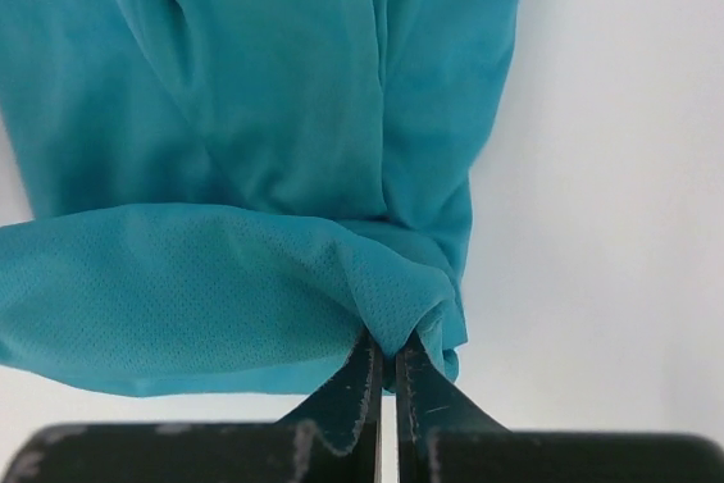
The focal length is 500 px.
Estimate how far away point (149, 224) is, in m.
0.144
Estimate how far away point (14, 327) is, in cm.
15.1
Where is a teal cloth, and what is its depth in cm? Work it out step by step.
Location: (249, 145)
Edges: (24, 182), (468, 182)
Size in pixels = 468 - 24 = 444 px
Physical size ~ 20.4 cm
Distance from the camera = focal length * physical size / size in pixels = 500 * 20.4 / 444 = 23.0 cm
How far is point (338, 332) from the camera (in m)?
0.149
